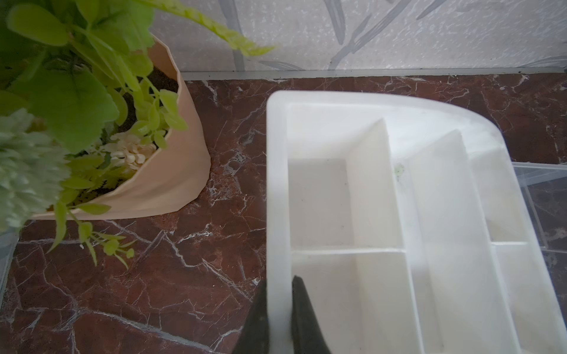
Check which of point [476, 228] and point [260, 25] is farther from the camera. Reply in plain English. Point [260, 25], it's more distant.
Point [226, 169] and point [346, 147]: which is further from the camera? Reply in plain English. Point [226, 169] lies farther out.
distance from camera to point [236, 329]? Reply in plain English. 0.297m, roughly.
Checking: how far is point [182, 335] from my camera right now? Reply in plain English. It's roughly 0.291m from the lens.
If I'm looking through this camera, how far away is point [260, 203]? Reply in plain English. Point [260, 203] sits about 0.347m away.
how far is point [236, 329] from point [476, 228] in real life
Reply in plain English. Approximately 0.316m.
